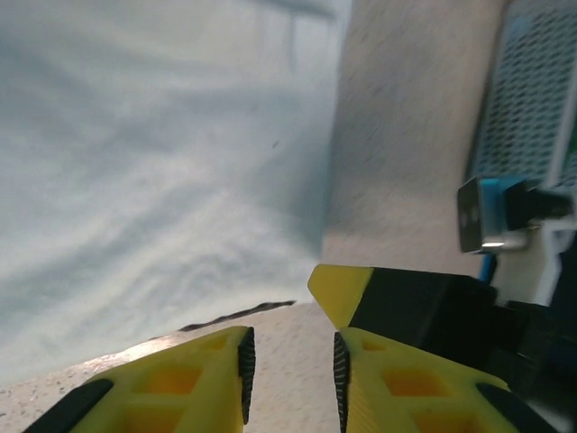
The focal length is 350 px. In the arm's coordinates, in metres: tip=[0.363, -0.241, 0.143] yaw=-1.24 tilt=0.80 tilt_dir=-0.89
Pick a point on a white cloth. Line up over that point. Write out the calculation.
White cloth: at (165, 125)
Going straight down, the gripper lands at: (122, 239)
Error right in the image ~ 0.029 m
Error up in the image ~ 0.060 m
Image right, in the arm's axes = (cos(yaw), sin(yaw)) = (cos(-1.24), sin(-1.24)) = (0.325, -0.946)
Image up, in the arm's axes = (-sin(yaw), cos(yaw)) = (0.946, 0.325)
Move = error right * image right + error up * image up = 0.029 * (0.325, -0.946) + 0.060 * (0.946, 0.325) = (0.066, -0.008) m
Goal = tip + move = (0.363, -0.241) + (0.066, -0.008) = (0.429, -0.249) m
Distance to move = sqrt(0.066**2 + (-0.008)**2) = 0.066 m
Lined up to begin with (within 0.02 m)? 0.066 >= 0.02, so no
